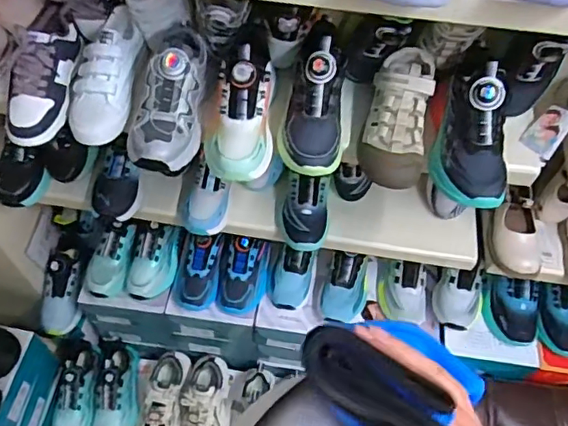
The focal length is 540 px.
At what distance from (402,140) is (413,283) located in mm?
524

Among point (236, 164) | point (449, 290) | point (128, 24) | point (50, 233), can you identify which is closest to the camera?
point (236, 164)

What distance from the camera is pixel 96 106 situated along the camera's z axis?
78.2 centimetres

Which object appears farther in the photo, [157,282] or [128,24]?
[157,282]

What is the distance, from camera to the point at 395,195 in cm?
111.0

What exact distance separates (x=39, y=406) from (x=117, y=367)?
19.5 centimetres

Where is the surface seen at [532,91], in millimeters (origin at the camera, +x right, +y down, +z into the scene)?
(373, -183, 823)

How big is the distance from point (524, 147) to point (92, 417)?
113.3 cm

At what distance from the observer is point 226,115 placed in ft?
2.50

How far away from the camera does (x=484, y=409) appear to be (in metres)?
1.18

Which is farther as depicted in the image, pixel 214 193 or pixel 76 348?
pixel 76 348

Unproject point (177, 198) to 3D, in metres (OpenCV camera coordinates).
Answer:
(-0.218, -0.029, 1.090)

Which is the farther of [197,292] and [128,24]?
[197,292]

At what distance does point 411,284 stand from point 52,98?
0.83 metres

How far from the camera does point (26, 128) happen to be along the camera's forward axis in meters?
0.79

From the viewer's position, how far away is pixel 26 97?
773 mm

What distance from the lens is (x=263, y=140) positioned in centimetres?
77.9

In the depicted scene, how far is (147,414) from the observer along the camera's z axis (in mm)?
1285

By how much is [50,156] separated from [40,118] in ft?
0.89

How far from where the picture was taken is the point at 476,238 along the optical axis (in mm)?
1097

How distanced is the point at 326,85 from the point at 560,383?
86.1 centimetres

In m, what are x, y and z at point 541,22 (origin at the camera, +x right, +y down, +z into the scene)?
(0.291, -0.215, 0.619)

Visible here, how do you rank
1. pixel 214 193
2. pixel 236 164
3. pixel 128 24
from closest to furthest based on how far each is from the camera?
pixel 236 164 < pixel 128 24 < pixel 214 193
